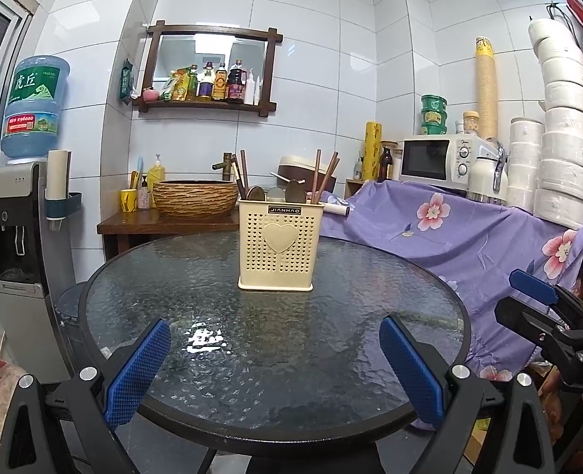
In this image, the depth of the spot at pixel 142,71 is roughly 1.0 m.
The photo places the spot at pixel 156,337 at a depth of 0.1 m.
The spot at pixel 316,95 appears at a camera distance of 1.4 m.
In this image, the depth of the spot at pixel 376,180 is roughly 1.4 m.
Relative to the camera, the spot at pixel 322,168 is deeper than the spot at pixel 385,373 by 1.1 m.
